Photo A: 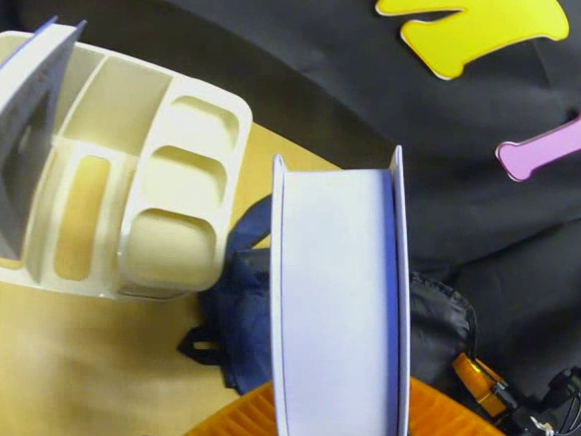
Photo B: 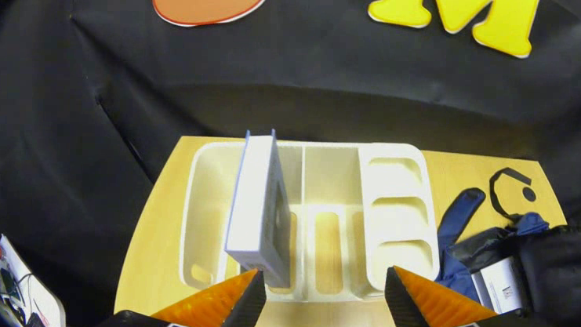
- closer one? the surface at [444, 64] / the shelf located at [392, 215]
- the shelf located at [392, 215]
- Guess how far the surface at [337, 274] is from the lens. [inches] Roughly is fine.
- 15 inches
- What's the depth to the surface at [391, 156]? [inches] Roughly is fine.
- 13 inches
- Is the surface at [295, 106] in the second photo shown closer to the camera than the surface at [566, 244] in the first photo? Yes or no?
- yes
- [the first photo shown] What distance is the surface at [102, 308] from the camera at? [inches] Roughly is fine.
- 12 inches
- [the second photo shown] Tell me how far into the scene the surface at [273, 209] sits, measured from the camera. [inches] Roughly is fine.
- 11 inches
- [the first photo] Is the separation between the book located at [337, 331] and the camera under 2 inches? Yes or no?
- no
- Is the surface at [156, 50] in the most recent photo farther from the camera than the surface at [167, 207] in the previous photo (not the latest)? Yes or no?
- yes
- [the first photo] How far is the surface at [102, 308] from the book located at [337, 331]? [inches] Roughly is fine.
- 13 inches
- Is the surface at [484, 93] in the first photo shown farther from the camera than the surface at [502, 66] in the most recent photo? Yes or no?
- yes
